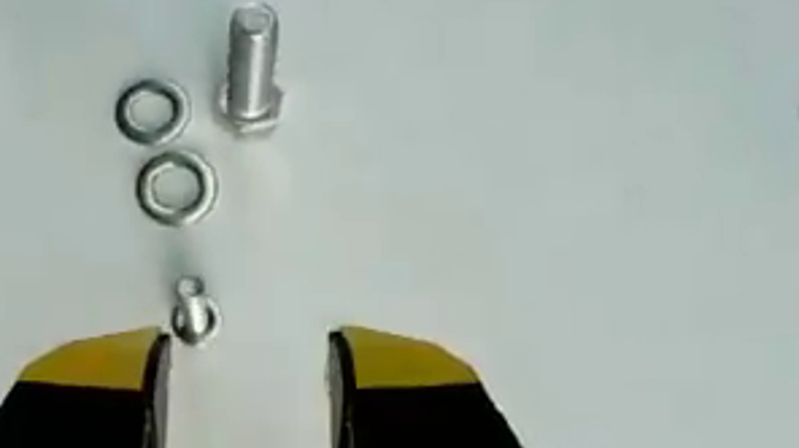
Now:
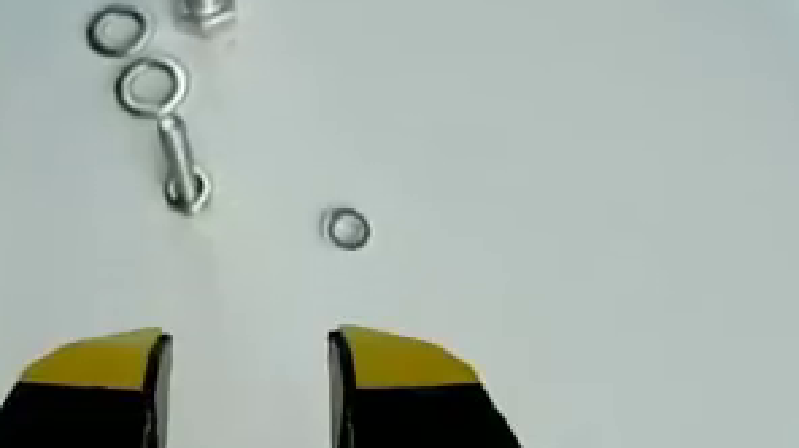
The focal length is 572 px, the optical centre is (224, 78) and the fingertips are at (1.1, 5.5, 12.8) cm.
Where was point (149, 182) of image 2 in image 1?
[160, 291]
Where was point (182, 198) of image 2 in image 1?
[189, 326]
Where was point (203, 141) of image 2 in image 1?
[222, 261]
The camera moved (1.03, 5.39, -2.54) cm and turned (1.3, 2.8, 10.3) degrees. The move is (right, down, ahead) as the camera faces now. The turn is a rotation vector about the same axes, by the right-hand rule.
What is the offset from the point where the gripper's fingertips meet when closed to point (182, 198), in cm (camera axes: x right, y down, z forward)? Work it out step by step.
Same point in image 1: (189, 326)
Lens distortion: too large to triangulate
Estimated depth ≈ 22.5 cm
Right of the camera = (x − centre x) × depth / focal length = (182 − 224) × 22.5 / 572 = -1.7 cm
Down from the camera = (y − centre y) × depth / focal length = (198 − 78) × 22.5 / 572 = 4.7 cm
Offset = (right, down, depth) − fingertips = (-1.7, 4.7, 22.5) − (1.1, 5.5, 12.8) = (-2.8, -0.8, 9.7) cm
Between the fingers? no
